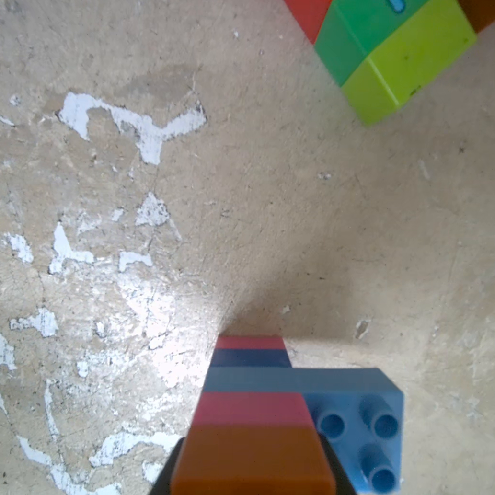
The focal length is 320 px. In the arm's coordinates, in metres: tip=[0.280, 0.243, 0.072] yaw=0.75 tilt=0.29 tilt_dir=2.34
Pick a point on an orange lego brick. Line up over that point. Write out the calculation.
Orange lego brick: at (253, 482)
Spot straight below the gripper: (249, 356)
Error right in the image ≈ 0.001 m
Error up in the image ≈ 0.019 m (measured parallel to the ground, though from here the point appears below the landing spot)
Image right, in the arm's axes = (cos(yaw), sin(yaw)) = (cos(0.75), sin(0.75)) = (0.732, 0.682)
Image up, in the arm's axes = (-sin(yaw), cos(yaw)) = (-0.682, 0.732)
Move = error right · image right + error up · image up = 0.001 · (0.732, 0.682) + 0.019 · (-0.682, 0.732) = (-0.012, 0.015) m
New position = tip + move = (0.280, 0.243) + (-0.012, 0.015) = (0.268, 0.258) m
Length of the move = √((-0.012)² + 0.015²) = 0.019 m
Already lined up (within 0.02 m)? 0.019 < 0.02, so yes
